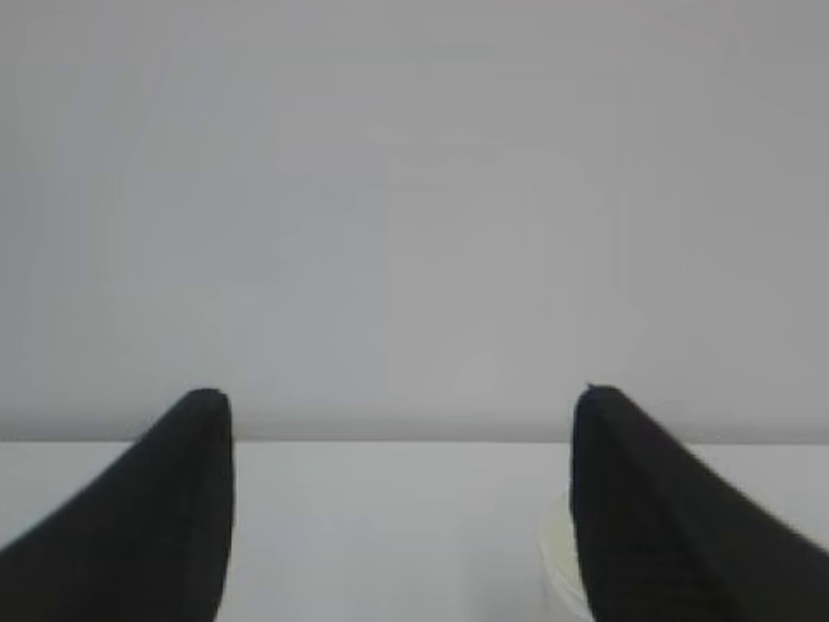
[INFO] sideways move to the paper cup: right 8.0 cm
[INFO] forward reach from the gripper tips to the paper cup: 22.9 cm
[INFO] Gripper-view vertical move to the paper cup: down
